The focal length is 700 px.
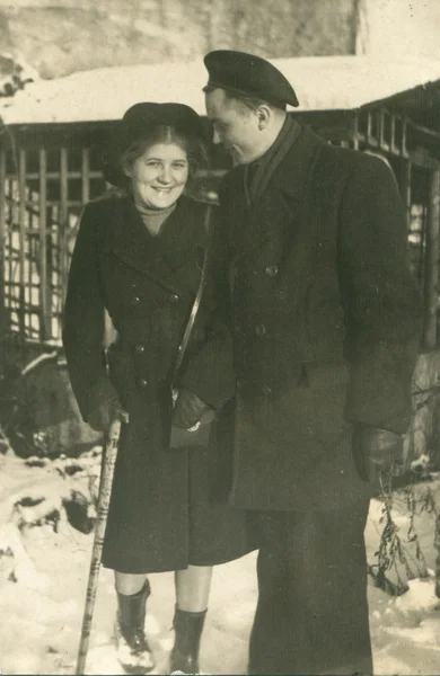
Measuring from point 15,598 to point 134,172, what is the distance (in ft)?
6.46

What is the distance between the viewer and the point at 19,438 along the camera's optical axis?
4.45 meters

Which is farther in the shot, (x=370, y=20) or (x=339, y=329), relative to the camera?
(x=370, y=20)

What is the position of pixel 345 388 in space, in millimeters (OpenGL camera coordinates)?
(421, -168, -2328)

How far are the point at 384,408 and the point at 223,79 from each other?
1.23 metres

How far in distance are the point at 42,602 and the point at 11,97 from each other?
117 inches

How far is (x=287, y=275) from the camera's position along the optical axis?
2.31 metres

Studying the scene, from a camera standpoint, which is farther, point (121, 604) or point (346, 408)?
point (121, 604)

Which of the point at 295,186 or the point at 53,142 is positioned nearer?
the point at 295,186

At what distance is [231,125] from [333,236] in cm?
52

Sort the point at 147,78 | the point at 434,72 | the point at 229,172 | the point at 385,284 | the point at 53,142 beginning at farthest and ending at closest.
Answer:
the point at 53,142 → the point at 147,78 → the point at 434,72 → the point at 229,172 → the point at 385,284

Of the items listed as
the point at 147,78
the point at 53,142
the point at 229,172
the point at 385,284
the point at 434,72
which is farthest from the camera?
the point at 53,142

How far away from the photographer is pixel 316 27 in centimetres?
379

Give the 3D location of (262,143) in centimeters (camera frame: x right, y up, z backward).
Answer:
(14, 66, -235)

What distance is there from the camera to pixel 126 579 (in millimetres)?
2877

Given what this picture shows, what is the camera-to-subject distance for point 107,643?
2.92 m

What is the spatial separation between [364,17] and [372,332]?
2.05 m

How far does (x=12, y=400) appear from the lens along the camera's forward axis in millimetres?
4668

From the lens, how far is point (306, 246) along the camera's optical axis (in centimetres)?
229

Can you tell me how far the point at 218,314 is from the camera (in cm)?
256

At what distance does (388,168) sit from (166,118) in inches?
35.1

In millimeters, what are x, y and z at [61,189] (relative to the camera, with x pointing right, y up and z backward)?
(-1033, 967, -4531)

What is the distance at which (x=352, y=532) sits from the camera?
242 centimetres
